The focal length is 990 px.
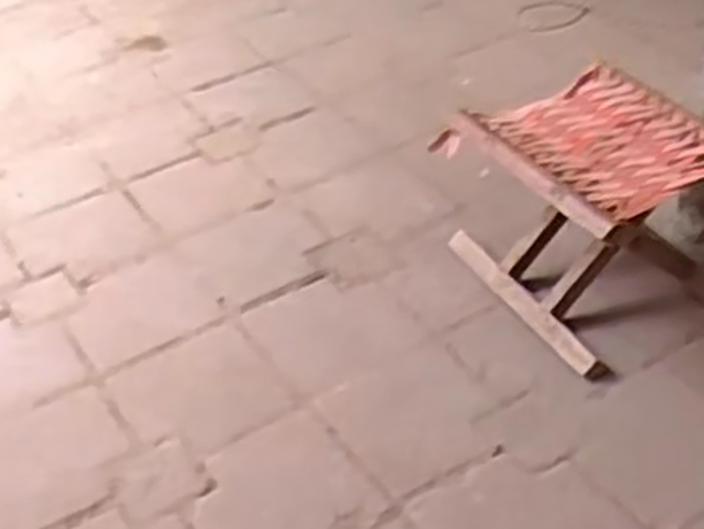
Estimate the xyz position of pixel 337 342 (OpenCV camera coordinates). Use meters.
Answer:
(-0.020, 0.106, 1.337)

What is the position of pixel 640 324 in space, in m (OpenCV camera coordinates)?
(0.395, 0.083, 1.346)

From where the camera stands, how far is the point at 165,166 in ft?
5.688

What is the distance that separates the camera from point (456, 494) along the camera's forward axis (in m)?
1.115

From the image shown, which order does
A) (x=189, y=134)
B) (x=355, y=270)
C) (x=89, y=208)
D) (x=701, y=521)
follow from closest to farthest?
(x=701, y=521) → (x=355, y=270) → (x=89, y=208) → (x=189, y=134)

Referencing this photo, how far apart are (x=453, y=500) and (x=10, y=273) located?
2.601ft

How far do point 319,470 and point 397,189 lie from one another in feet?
1.925

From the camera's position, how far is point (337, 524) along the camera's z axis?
109.0 cm

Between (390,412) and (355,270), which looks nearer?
(390,412)

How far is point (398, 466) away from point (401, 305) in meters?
0.293

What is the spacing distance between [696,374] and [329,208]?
2.040ft

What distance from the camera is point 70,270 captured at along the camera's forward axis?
150.9 centimetres

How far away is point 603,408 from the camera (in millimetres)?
1208

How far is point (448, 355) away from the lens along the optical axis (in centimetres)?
130.5

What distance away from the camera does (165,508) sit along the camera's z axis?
1121 mm

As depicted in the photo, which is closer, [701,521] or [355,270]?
[701,521]

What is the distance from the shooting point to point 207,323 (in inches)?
54.59

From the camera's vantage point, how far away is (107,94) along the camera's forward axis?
1931 mm

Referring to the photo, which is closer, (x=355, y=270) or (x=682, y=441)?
(x=682, y=441)

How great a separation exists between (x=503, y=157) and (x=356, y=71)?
788mm

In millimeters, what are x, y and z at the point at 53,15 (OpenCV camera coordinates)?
(-671, -560, 2254)

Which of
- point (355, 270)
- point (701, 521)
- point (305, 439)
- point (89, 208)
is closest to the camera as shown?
point (701, 521)

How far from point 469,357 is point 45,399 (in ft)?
1.843
